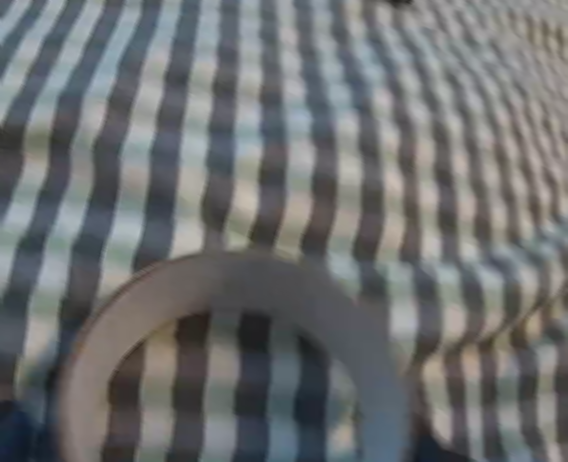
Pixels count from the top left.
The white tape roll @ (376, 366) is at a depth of twelve centimetres.
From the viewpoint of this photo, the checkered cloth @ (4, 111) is fourteen centimetres away.
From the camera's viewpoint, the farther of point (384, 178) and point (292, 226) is point (384, 178).
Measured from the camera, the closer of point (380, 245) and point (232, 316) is point (232, 316).
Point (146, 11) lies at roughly eighteen centimetres from the camera.
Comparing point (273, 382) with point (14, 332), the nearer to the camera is point (14, 332).
